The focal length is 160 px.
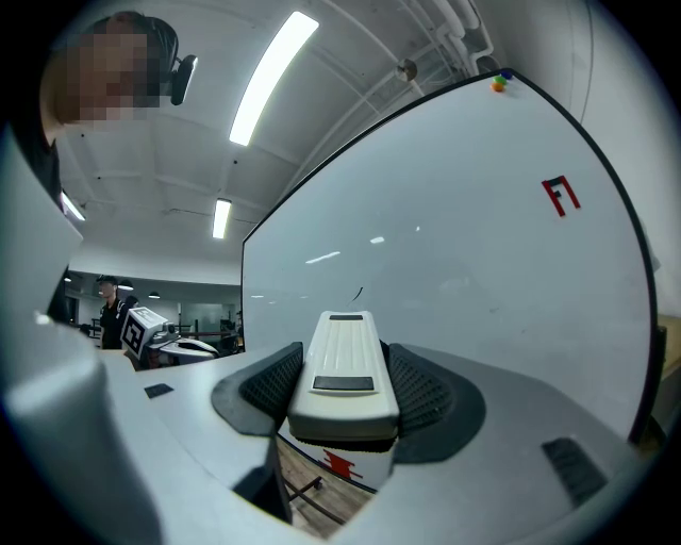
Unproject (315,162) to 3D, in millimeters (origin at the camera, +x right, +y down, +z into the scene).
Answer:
(-441, -1771, 2411)

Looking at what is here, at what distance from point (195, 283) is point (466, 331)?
550.1 centimetres

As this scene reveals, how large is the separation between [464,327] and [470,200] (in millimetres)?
186

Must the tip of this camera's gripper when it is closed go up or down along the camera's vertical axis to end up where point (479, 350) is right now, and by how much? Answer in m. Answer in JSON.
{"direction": "down", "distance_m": 0.059}

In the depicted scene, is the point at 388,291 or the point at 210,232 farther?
the point at 210,232

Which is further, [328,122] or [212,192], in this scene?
[212,192]

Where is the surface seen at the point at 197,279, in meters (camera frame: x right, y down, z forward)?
(-3.696, 0.312, 3.295)

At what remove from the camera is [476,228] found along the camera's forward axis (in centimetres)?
18.8

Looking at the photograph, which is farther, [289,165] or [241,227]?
[241,227]

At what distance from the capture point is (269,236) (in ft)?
1.96

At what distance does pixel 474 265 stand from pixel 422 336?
4.98 inches

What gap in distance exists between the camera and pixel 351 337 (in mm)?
103

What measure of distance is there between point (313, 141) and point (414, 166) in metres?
2.61

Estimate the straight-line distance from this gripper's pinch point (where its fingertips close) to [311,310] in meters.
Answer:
0.28

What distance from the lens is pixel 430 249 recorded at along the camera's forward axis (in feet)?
0.75

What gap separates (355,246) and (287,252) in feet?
0.84

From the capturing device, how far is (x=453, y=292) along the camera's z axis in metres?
0.20

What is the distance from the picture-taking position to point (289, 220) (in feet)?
1.68

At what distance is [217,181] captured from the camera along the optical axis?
2.42m

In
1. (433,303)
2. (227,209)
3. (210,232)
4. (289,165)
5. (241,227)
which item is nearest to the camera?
(433,303)

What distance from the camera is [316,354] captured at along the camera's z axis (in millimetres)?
90

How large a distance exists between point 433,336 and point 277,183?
3500mm

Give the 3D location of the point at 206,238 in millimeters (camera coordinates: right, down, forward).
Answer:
(-3483, -732, 3409)

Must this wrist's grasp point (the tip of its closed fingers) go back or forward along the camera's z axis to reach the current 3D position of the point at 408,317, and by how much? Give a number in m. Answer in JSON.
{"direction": "forward", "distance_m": 0.129}

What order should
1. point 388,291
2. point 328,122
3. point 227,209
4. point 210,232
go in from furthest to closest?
point 210,232 > point 227,209 > point 328,122 > point 388,291

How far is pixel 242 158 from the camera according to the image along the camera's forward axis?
213.9 centimetres

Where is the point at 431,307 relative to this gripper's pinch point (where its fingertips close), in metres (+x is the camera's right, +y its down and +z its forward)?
(0.139, 0.006, 0.109)
